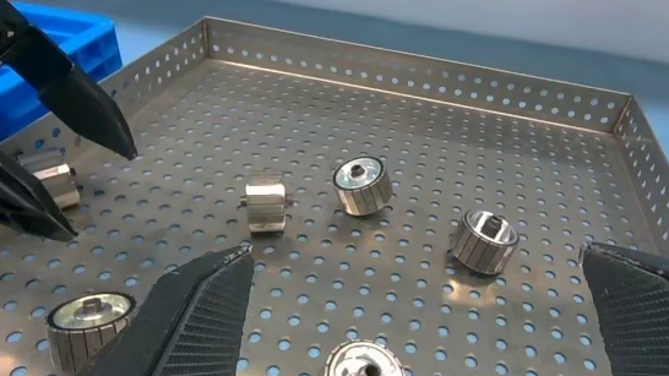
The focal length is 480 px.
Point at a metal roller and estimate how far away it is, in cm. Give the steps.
Location: (484, 241)
Endpoints: (457, 227), (510, 255)
Span in the image = √((510 − 457)² + (255 − 227)²) = 60 px
Actual span ≈ 3.3 cm
Distance = focal length × actual span ÷ span in the image = 480 × 3.3 ÷ 60 = 26.4 cm
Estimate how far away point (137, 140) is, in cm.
34.6
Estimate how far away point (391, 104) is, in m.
0.429
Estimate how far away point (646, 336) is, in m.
0.081
